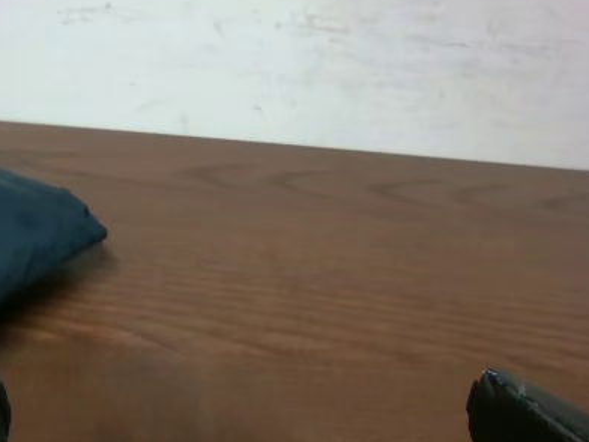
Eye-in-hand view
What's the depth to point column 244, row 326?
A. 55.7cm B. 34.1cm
B. 34.1cm
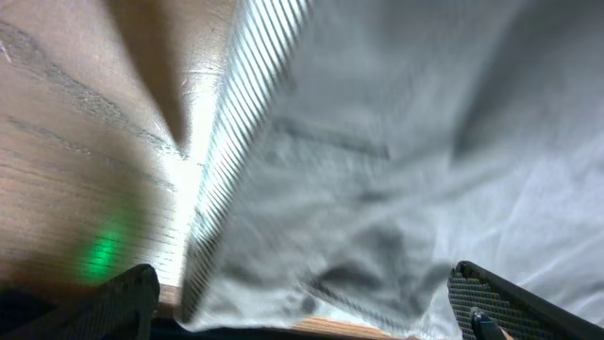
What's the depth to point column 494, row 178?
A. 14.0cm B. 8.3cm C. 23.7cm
A. 14.0cm
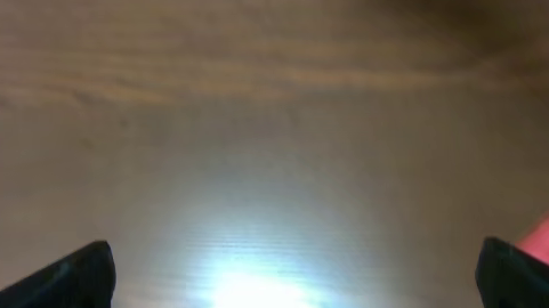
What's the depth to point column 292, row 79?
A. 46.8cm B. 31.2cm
B. 31.2cm
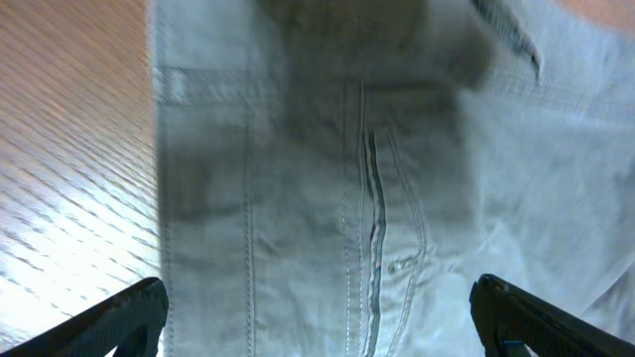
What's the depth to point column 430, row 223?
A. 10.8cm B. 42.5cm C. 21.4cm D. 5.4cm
C. 21.4cm
